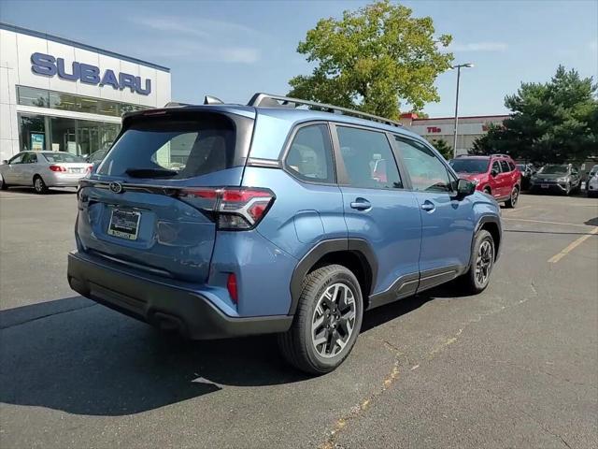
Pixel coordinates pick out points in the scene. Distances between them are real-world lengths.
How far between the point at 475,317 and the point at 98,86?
992 inches

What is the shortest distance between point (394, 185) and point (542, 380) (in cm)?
185

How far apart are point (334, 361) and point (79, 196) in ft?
7.52

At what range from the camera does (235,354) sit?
3.84m

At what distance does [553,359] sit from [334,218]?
7.20ft

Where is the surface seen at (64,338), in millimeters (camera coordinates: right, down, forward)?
(-1926, 934, 4043)

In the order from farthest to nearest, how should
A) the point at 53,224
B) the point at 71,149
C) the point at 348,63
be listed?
the point at 348,63, the point at 71,149, the point at 53,224

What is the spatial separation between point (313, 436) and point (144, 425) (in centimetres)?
97

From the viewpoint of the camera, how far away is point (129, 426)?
2.80 m

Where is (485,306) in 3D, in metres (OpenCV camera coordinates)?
(2.01, 0.88, 5.30)

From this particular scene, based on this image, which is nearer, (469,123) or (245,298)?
(245,298)

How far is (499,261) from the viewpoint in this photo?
770 centimetres

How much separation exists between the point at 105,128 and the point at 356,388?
26.3m

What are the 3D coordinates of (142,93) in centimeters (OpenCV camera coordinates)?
(-896, -752, 2812)

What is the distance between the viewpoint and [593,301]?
5621 mm

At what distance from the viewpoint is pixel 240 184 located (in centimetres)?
288

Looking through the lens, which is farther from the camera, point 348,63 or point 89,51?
point 348,63

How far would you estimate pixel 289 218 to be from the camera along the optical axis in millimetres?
3066

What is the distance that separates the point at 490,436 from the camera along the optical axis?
9.24ft

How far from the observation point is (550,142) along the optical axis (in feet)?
102

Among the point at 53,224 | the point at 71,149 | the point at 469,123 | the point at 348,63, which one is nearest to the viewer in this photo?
the point at 53,224

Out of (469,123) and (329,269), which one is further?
(469,123)

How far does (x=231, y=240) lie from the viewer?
2846 mm
